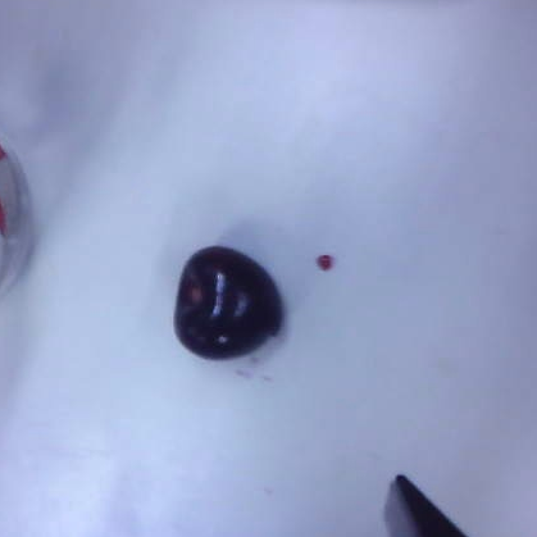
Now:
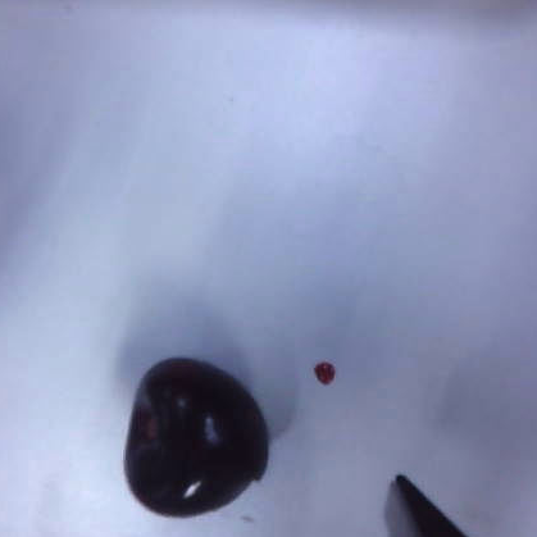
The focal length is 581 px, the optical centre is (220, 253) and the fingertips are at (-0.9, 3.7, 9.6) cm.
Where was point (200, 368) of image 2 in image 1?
[232, 254]
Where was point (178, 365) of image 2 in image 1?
[216, 251]
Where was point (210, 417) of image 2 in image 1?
[238, 289]
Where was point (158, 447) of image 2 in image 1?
[199, 308]
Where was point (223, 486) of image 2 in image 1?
[249, 335]
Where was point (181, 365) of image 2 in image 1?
[218, 251]
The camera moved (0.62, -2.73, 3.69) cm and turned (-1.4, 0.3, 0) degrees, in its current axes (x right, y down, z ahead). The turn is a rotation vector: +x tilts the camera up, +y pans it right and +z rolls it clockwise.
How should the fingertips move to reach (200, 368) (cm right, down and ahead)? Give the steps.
Match in image 1: (232, 254)
Lens distortion: small
Without the rotation = (232, 254) rotated by (1.4, -0.3, 0) degrees = (229, 240)
Disparity in y = 240 - 368 = -128 px
Pixels from centre = 240 - 253 = -13 px
Depth = (focal length · move down - pixels from centre · move ahead) / disparity = (581 · (-2.73) - (-13) · 3.69) / (-128) = (-1586.13 - (-47.97)) / (-128) = -1538.16 / (-128) = 12.0 cm
Right of the camera = (x - centre x) · depth / focal length = (200 - 220) · 12.0 / 581 = -0.4 cm
Down from the camera = (y - centre y) · depth / focal length = (368 - 253) · 12.0 / 581 = 2.4 cm
From the fingertips = (right, down, depth) - fingertips = (-0.4, 2.4, 12.0) - (-0.9, 3.7, 9.6) = (0.5, -1.3, 2.4) cm
Between the fingers? no
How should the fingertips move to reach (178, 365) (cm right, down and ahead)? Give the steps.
Match in image 1: (216, 251)
Lens distortion: small
Without the rotation = (216, 251) rotated by (1.4, -0.3, 0) degrees = (213, 237)
Disparity in y = 237 - 365 = -128 px
Pixels from centre = 237 - 253 = -16 px
Depth = (focal length · move down - pixels from centre · move ahead) / disparity = (581 · (-2.73) - (-16) · 3.69) / (-128) = (-1586.13 - (-59.04)) / (-128) = -1527.09 / (-128) = 11.9 cm
Right of the camera = (x - centre x) · depth / focal length = (178 - 220) · 11.9 / 581 = -0.9 cm
Down from the camera = (y - centre y) · depth / focal length = (365 - 253) · 11.9 / 581 = 2.3 cm
From the fingertips = (right, down, depth) - fingertips = (-0.9, 2.3, 11.9) - (-0.9, 3.7, 9.6) = (0.0, -1.4, 2.3) cm
Between the fingers? no
